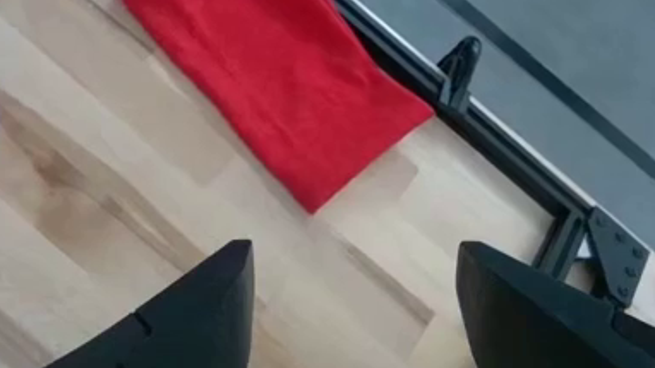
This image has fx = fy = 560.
The camera is separated from the spot at (11, 226) by 13 inches.
The camera sees the spot at (525, 197) at a depth of 18 inches.
The spot at (360, 332) lies at roughly 15 inches from the camera.
The Euclidean distance from the spot at (11, 226) to the spot at (642, 96) measures 84 inches.
